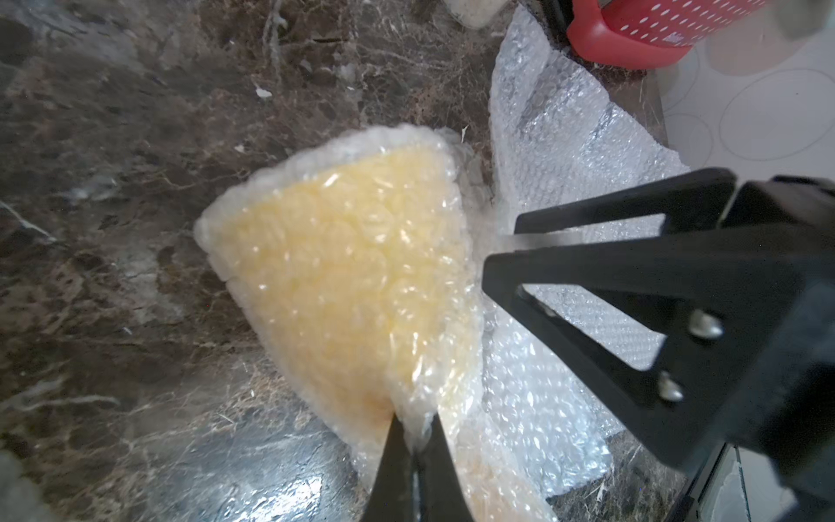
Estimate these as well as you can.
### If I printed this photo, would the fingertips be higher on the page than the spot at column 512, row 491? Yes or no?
Yes.

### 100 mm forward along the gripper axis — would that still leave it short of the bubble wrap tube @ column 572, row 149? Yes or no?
Yes.

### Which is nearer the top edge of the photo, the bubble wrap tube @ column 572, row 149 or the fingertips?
The bubble wrap tube @ column 572, row 149.

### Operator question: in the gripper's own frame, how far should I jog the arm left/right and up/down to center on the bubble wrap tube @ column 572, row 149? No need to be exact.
Right: 6 in, up: 2 in.

